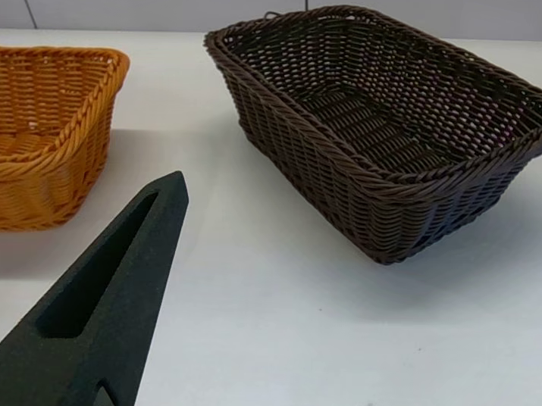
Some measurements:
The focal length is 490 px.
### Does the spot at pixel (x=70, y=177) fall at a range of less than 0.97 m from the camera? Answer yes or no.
Yes

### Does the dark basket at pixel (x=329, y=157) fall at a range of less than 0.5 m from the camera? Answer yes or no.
Yes

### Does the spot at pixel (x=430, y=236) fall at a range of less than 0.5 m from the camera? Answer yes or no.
Yes

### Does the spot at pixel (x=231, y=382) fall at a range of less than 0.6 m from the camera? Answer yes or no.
Yes

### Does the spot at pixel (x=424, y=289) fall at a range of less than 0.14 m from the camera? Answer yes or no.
No

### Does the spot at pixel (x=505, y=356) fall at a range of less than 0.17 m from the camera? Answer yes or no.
No

